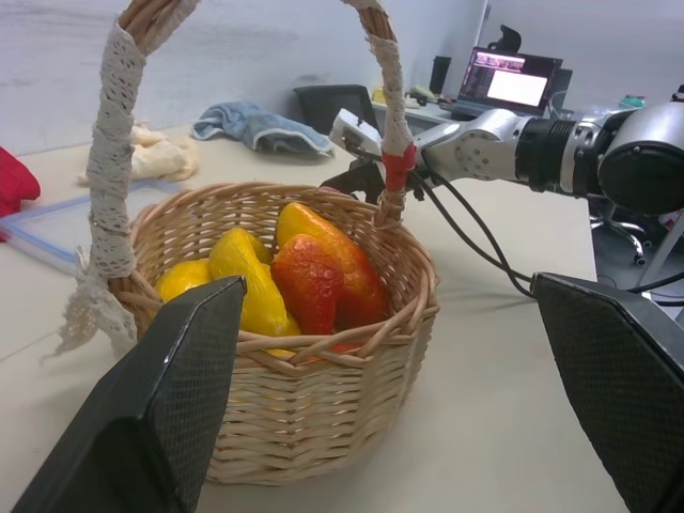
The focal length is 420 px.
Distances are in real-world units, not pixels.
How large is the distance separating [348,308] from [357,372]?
99 millimetres

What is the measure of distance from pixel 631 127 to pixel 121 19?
0.32 meters

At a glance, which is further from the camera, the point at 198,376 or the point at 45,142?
the point at 45,142

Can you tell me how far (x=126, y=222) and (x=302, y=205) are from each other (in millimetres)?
175

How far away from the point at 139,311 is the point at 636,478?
165mm

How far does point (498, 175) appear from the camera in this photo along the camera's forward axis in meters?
0.37

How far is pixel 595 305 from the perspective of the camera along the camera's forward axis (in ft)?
0.25

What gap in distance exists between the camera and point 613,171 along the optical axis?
0.958ft

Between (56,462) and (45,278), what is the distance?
1.240ft

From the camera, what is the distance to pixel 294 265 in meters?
0.27

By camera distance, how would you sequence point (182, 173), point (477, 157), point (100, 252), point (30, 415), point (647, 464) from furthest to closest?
point (182, 173)
point (477, 157)
point (30, 415)
point (100, 252)
point (647, 464)

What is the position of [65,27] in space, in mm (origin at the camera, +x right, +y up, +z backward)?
(-400, 335, -603)

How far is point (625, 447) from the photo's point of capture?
0.225ft

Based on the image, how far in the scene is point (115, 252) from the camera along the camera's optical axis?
16.1 centimetres

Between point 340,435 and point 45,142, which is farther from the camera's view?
point 45,142

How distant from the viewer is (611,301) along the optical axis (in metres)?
0.07

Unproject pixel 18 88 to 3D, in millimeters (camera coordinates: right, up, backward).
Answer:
(-454, 239, -583)

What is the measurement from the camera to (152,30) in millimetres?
135

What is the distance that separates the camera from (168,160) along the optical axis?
1.871 ft

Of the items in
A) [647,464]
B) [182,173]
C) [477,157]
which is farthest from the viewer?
[182,173]

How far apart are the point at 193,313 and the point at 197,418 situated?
1.8 cm

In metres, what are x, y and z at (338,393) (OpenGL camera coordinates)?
(-0.002, -0.061, -0.187)
